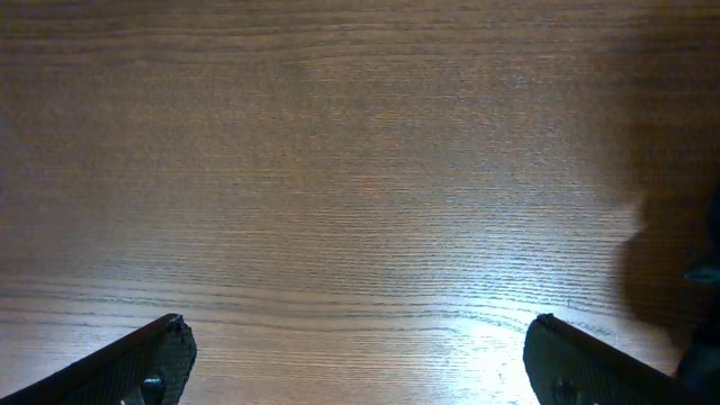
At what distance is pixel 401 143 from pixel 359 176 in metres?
0.030

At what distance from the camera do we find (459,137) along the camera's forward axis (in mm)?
207

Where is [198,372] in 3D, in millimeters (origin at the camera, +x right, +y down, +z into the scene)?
(-110, 120, 253)

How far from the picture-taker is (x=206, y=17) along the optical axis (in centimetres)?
19.7

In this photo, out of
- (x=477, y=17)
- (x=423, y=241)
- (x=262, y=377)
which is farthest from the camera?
(x=262, y=377)

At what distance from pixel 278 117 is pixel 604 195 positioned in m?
0.195

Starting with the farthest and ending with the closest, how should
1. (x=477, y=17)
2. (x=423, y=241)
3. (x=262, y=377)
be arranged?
(x=262, y=377)
(x=423, y=241)
(x=477, y=17)

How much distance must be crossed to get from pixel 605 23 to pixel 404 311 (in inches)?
7.80

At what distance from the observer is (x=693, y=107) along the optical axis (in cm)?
19.9

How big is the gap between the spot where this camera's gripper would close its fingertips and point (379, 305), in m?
0.144

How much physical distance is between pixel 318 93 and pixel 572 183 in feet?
0.508

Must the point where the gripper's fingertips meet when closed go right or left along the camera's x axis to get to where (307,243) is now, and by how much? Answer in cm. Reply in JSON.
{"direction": "left", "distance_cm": 3.0}

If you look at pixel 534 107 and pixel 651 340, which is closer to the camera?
pixel 534 107

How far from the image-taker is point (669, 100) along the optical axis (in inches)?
7.80

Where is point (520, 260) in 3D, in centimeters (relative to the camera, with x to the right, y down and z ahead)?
(10.0, 3.6, 22.3)

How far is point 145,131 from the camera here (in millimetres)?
213

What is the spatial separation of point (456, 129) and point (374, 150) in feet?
0.157

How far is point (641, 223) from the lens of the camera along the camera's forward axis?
0.705 ft

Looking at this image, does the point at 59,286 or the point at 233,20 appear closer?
the point at 233,20

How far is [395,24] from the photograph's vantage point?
19.5cm

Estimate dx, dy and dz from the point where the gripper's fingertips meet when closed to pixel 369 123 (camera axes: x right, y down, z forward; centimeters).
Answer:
(0.7, -7.9, 11.3)

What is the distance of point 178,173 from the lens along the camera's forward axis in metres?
0.219

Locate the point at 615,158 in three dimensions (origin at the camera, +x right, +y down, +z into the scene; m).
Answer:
(0.148, -0.025, 0.206)

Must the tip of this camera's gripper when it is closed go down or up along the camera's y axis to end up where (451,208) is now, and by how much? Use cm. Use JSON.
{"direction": "up", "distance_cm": 3.0}

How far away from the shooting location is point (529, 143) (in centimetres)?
20.6

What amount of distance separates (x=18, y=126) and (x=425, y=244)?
25.5 cm
